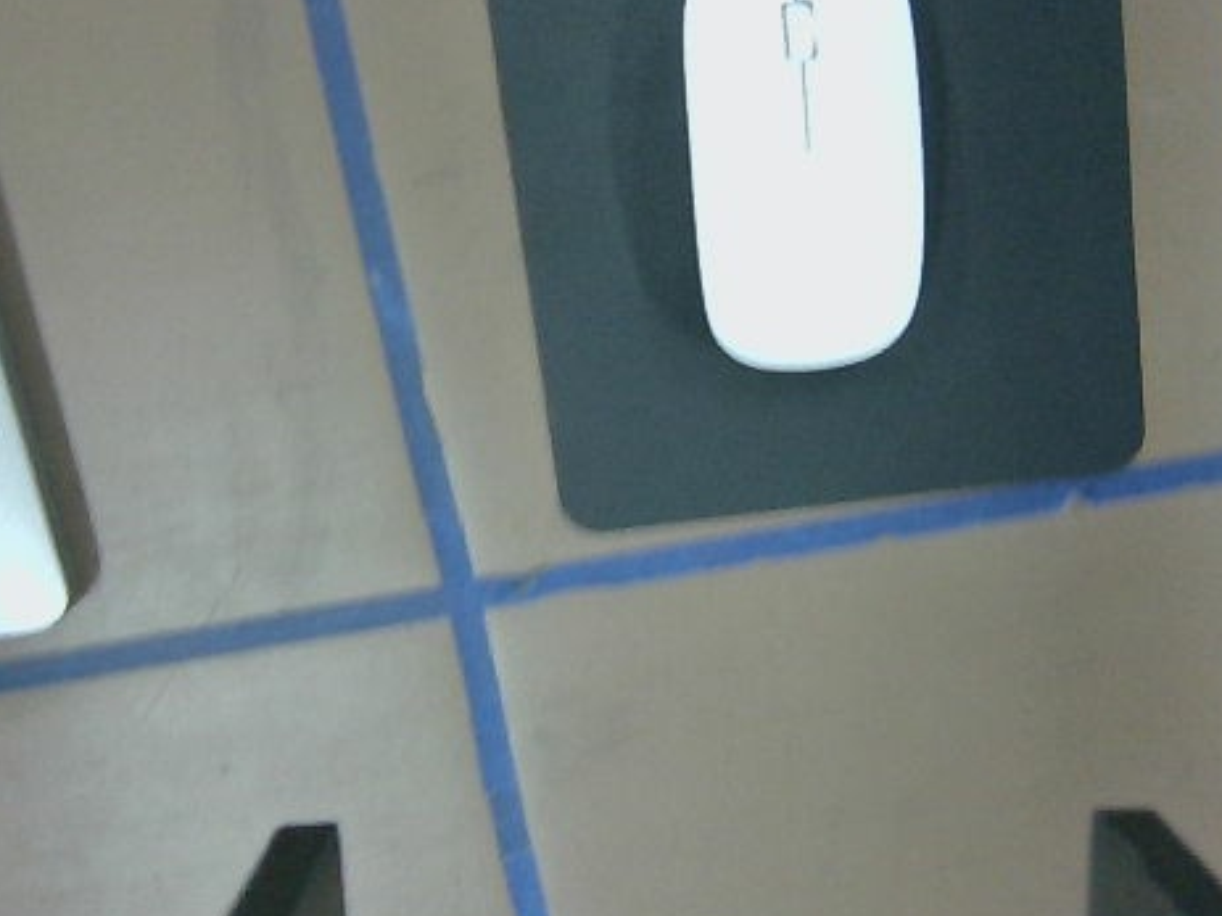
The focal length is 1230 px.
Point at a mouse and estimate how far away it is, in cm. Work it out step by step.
Pixel: (803, 104)
Opposite edges: (691, 152), (920, 137)
Apparent size = √((920 - 691)² + (152 - 137)²) = 229 px
Physical size ≈ 5.7 cm
Depth = focal length · physical size / apparent size = 1230 · 5.7 / 229 = 30.6 cm
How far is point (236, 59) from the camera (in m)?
0.325
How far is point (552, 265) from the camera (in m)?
0.335
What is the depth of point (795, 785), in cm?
36.6
